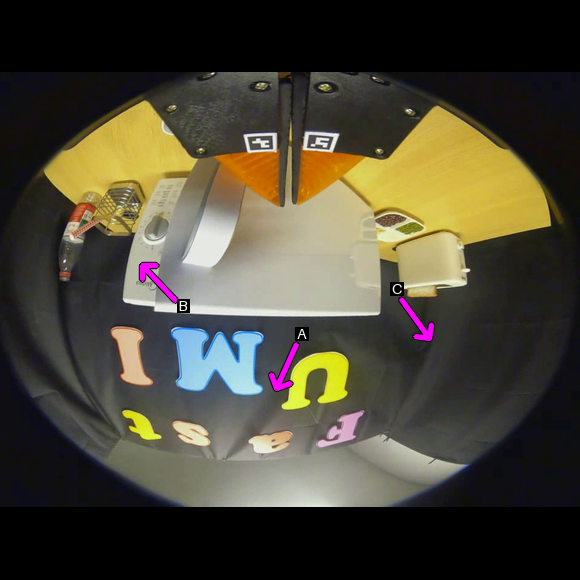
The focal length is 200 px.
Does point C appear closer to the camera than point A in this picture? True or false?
False.
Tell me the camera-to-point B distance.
Around 0.20 m.
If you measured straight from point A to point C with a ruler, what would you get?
Around 0.82 m.
